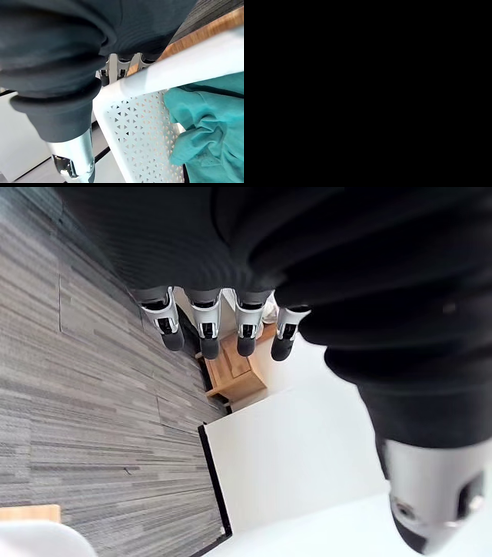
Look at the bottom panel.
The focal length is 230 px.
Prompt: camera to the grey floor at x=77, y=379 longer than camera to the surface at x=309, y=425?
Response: Nope.

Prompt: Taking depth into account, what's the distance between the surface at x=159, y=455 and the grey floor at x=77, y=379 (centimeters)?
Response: 41.1 centimeters.

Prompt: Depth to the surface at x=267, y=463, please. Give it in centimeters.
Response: 125.4 centimeters.

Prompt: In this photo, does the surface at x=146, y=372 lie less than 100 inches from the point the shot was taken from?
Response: Yep.

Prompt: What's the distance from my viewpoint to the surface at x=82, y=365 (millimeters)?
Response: 804 millimeters.

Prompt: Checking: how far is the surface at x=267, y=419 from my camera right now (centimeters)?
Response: 132.3 centimeters.

